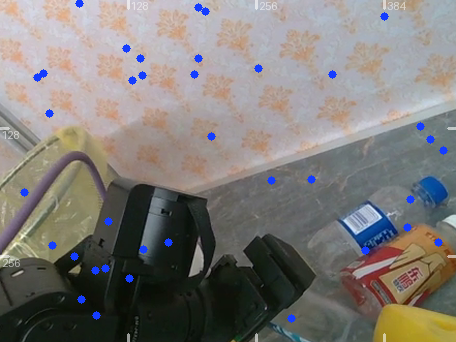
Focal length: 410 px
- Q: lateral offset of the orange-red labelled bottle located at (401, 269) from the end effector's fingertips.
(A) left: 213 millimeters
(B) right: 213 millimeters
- B
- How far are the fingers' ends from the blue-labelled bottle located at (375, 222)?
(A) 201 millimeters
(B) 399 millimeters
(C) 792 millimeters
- B
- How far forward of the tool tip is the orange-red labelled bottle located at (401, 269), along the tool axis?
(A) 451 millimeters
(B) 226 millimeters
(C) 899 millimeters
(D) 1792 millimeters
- B
